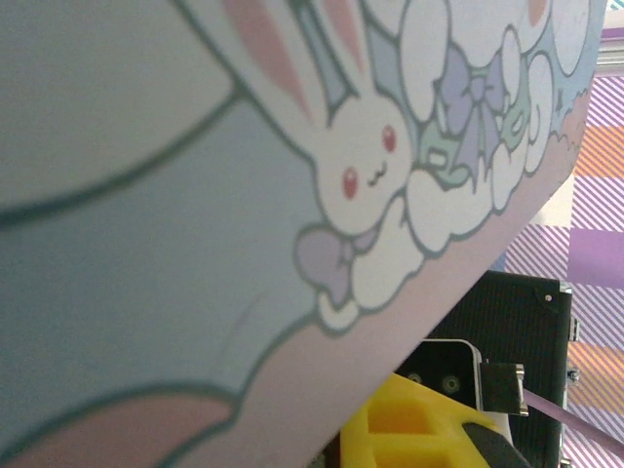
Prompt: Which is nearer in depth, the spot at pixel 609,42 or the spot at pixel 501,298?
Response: the spot at pixel 501,298

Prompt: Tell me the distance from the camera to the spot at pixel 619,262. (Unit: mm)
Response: around 569 millimetres

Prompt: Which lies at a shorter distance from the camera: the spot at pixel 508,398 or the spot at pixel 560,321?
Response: the spot at pixel 508,398

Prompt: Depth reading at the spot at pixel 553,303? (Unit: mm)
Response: around 414 millimetres

